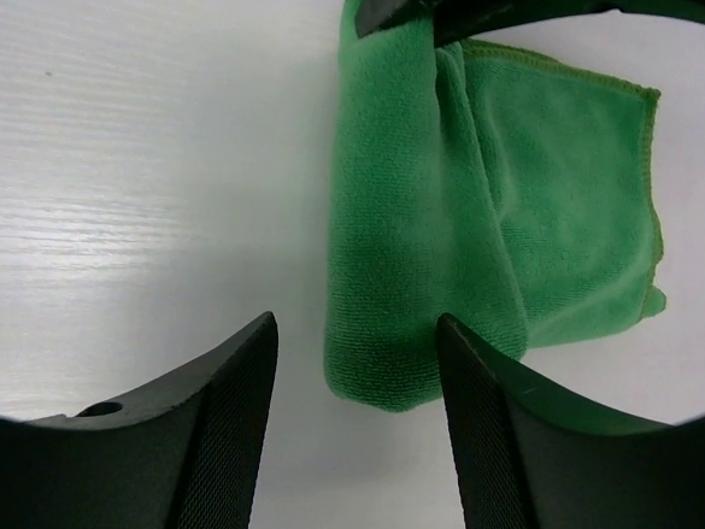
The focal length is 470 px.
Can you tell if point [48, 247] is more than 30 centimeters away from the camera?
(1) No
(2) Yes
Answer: (1)
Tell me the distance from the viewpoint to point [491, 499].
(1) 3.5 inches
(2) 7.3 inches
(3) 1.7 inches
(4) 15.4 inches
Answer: (1)
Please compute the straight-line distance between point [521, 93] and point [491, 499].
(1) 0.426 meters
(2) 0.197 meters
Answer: (2)
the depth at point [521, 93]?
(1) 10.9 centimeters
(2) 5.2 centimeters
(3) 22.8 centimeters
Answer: (3)
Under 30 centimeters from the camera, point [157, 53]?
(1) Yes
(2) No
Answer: (1)
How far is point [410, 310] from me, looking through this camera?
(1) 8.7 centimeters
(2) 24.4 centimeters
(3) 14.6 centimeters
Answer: (3)
